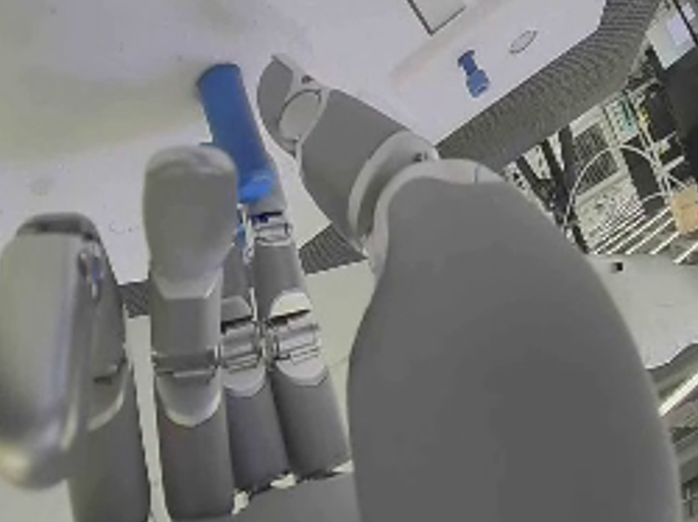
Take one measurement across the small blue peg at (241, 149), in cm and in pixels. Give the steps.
Real size ≈ 4.6 cm
Edge pixels: (213, 65), (260, 203)
Apparent size = √((260 - 213)² + (203 - 65)²) = 146 px
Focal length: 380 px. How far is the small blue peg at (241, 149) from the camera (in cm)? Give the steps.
Depth = focal length · real size / apparent size = 380 · 4.6 / 146 = 12.0 cm
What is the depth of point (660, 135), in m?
2.369
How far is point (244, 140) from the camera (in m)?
0.118
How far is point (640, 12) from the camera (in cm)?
28.8
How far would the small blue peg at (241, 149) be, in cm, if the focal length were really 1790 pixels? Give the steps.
Depth = focal length · real size / apparent size = 1790 · 4.6 / 146 = 56.4 cm
